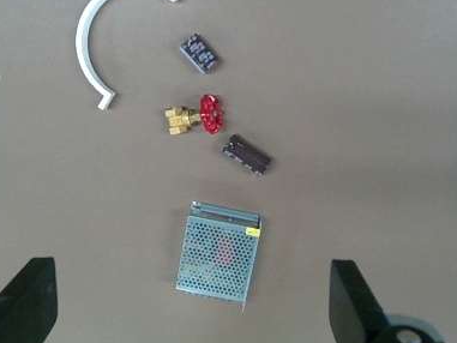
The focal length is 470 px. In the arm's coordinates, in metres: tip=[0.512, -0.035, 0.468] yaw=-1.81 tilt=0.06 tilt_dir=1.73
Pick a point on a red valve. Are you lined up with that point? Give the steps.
Red valve: pixel (211, 113)
Spot straight below the gripper: (234, 116)
Error right in the picture ≈ -0.028 m
Error up in the picture ≈ 0.009 m
Picture right, in the arm's axes = (cos(yaw), sin(yaw)) = (cos(-1.81), sin(-1.81)) = (-0.237, -0.972)
Picture up, in the arm's axes = (-sin(yaw), cos(yaw)) = (0.972, -0.237)
Move = error right × picture right + error up × picture up = -0.028 × (-0.237, -0.972) + 0.009 × (0.972, -0.237) = (0.015, 0.025) m
Goal = tip + move = (0.512, -0.035) + (0.015, 0.025) = (0.527, -0.010) m
Length of the move = √(0.015² + 0.025²) = 0.029 m
Lined up (within 0.02 m)? 0.029 ≥ 0.02, so no
